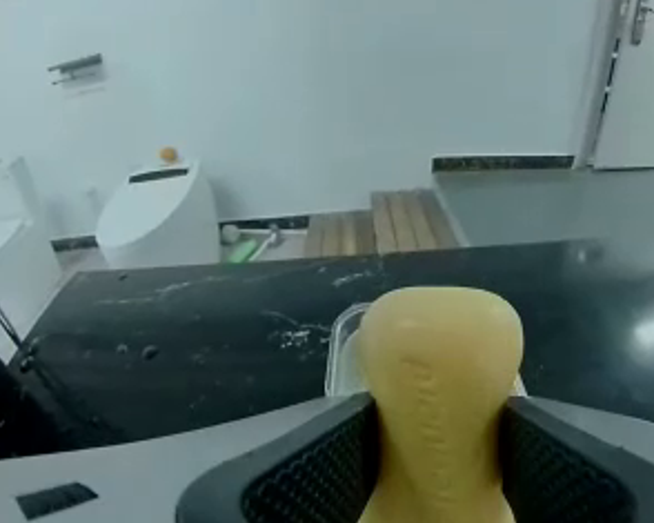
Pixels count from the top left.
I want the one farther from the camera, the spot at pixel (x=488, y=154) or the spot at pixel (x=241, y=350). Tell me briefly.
The spot at pixel (x=488, y=154) is farther.

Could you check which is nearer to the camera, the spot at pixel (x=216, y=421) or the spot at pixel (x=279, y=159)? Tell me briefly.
The spot at pixel (x=216, y=421), I think.

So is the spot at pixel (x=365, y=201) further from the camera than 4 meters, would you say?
no

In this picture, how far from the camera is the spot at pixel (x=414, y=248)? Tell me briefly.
I'd say 1.48 meters.

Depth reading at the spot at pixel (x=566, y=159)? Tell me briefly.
About 1.61 meters.

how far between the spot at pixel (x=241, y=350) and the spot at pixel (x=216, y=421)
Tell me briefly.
approx 0.04 meters

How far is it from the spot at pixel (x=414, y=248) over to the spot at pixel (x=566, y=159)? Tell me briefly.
Somewhere around 1.17 meters.

